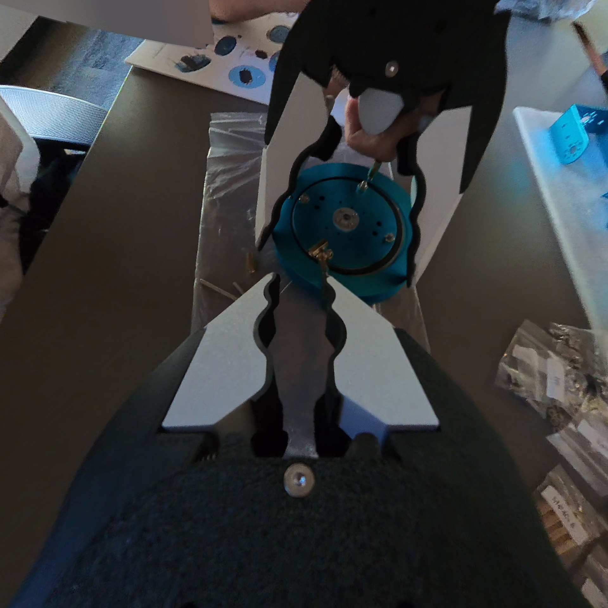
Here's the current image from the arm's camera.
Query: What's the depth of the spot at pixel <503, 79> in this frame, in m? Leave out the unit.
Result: 0.12
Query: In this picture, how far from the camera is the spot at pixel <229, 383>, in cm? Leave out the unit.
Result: 7
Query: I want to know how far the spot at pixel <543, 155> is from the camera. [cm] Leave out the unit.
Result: 28
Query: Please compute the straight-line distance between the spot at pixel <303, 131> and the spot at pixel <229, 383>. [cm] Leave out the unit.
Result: 14
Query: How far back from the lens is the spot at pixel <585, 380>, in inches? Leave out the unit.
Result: 7
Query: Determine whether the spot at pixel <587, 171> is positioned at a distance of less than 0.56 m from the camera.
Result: Yes
